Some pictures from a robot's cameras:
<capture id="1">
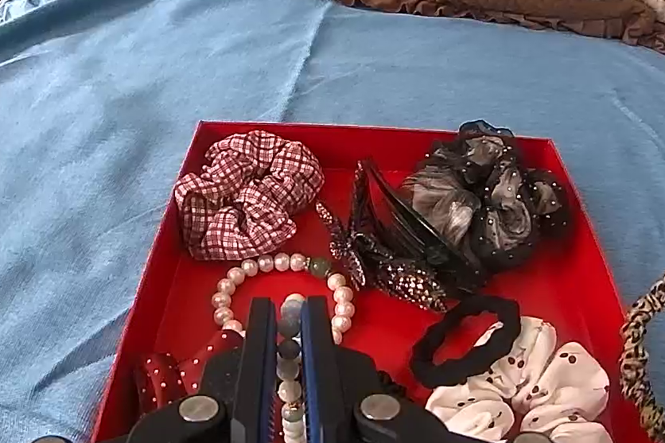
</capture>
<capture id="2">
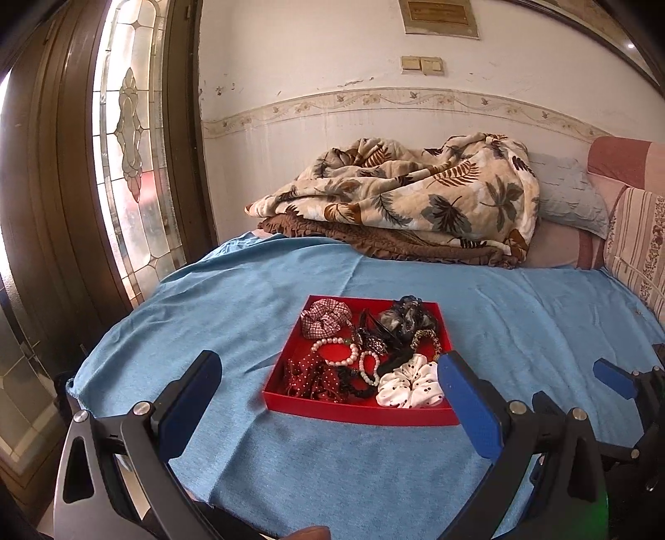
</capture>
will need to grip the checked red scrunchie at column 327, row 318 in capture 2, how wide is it 8.9 centimetres
